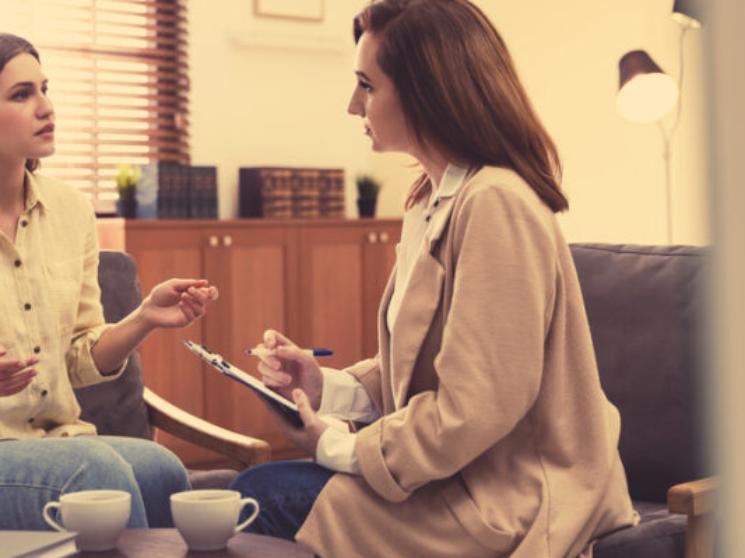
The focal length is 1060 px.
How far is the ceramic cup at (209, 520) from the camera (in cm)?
139.6
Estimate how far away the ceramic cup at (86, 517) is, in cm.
140.9
